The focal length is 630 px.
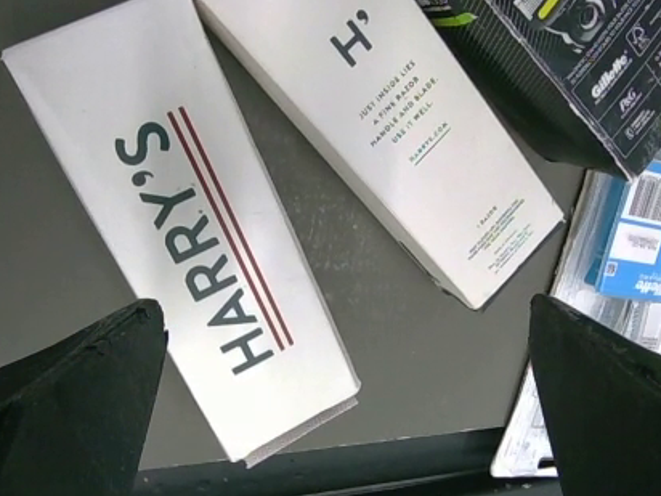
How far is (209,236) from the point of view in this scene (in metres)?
0.212

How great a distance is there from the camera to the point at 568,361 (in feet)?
0.398

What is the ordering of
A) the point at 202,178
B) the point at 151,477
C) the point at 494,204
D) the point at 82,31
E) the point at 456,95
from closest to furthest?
1. the point at 82,31
2. the point at 202,178
3. the point at 456,95
4. the point at 494,204
5. the point at 151,477

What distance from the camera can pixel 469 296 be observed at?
0.852 feet

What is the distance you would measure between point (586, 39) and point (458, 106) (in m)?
0.051

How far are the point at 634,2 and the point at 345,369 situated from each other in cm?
17.5

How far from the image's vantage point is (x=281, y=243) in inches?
8.76

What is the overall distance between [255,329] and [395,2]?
125 millimetres

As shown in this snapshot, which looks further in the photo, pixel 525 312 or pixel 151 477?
pixel 525 312

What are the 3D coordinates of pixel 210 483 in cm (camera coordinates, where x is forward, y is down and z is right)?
(29.5, 11.0, -5.6)

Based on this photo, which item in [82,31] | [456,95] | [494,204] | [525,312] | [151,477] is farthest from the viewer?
[525,312]

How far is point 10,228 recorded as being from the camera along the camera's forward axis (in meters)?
0.221

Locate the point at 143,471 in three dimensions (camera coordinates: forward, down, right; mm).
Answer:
(278, 98, -82)

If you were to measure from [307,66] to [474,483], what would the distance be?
0.826 feet

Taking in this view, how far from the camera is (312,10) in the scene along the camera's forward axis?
0.202m

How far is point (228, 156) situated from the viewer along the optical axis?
0.207 meters

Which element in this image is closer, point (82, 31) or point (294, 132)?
point (82, 31)

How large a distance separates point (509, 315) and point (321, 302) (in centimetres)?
12.2

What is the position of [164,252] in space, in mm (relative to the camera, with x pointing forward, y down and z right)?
(208, 1, -55)

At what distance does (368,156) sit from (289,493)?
0.182m

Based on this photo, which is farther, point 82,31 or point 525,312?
point 525,312

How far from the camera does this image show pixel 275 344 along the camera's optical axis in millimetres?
233

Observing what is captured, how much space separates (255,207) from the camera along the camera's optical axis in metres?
0.215
